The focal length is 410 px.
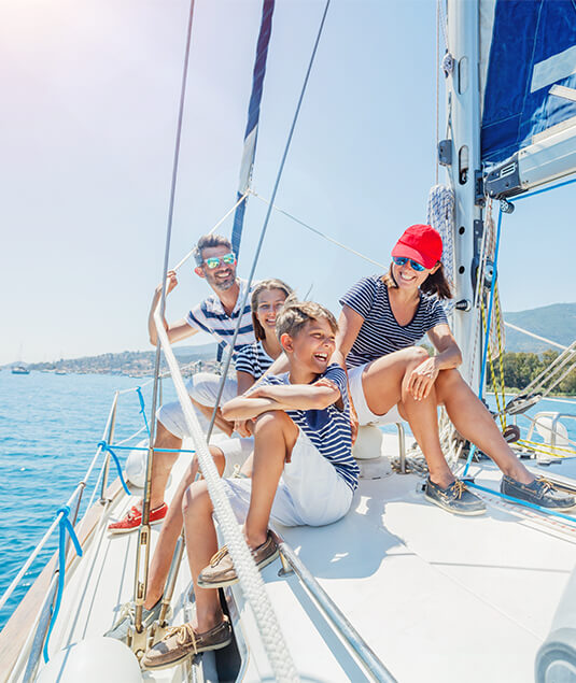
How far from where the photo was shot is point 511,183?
1.83 metres

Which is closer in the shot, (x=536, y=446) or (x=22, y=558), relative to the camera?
(x=536, y=446)

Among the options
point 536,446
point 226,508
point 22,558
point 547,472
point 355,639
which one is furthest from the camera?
point 22,558

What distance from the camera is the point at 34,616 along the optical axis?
145 cm

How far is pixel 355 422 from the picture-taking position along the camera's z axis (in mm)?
1625

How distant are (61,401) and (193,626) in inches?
1038

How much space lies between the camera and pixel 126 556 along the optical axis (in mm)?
1895

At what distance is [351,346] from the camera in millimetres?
1892

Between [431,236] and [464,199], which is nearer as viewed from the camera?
[431,236]

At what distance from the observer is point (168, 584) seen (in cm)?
116

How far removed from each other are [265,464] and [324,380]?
33cm

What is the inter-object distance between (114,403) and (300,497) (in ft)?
5.55

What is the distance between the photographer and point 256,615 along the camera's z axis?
424 mm

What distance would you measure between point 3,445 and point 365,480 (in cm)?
1092

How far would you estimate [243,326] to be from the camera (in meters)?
2.27

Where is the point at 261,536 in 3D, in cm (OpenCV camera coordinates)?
(-8, 56, 117)

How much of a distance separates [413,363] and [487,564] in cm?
71

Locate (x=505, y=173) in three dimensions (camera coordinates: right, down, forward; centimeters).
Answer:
(98, -76, 186)

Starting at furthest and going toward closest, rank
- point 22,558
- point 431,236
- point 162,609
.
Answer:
point 22,558
point 431,236
point 162,609

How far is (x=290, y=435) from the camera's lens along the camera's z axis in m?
1.27

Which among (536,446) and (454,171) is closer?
(454,171)

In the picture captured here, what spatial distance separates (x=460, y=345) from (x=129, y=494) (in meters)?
2.22

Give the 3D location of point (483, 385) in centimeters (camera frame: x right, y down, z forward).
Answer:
(100, 23, 210)
